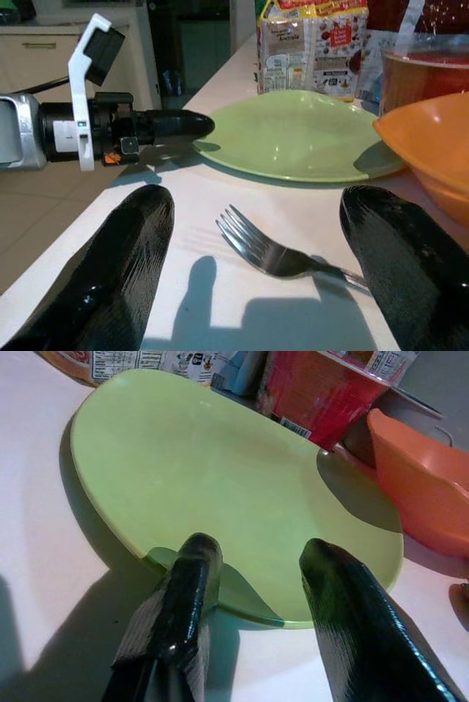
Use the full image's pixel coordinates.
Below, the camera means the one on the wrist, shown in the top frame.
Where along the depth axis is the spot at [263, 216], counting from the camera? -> 21.4 centimetres.
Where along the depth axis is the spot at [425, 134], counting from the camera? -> 25.1 centimetres.
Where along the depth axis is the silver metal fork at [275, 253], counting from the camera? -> 18.2 centimetres.
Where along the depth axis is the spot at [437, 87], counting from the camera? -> 28.6 centimetres.
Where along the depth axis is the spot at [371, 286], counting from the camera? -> 8.6 centimetres.
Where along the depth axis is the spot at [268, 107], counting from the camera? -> 39.6 centimetres.
